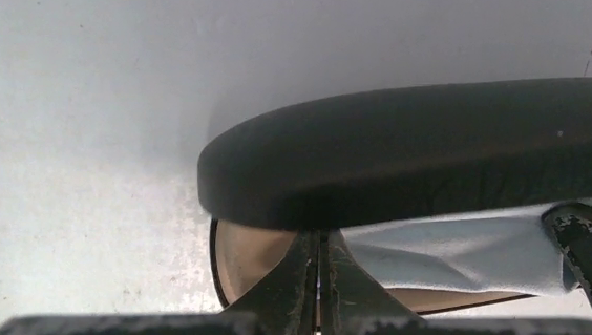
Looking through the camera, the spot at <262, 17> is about 121 mm away.
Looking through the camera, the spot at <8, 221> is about 138 mm away.
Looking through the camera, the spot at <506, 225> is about 162 mm away.
